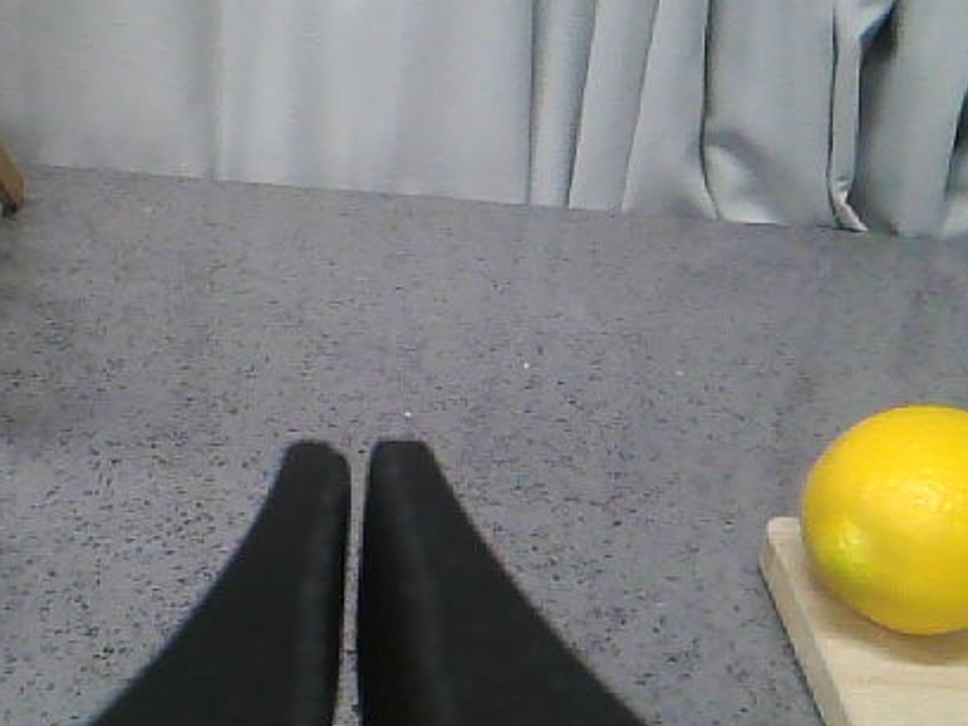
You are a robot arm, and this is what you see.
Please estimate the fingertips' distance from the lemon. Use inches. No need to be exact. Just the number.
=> 11
